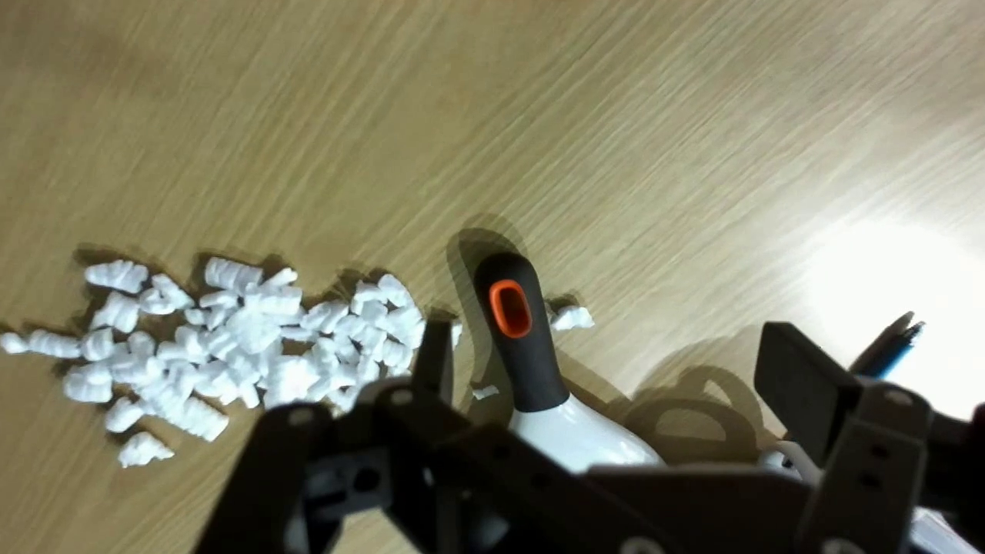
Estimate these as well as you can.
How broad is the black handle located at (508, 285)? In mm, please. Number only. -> 34
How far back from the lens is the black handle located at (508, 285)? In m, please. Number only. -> 0.317
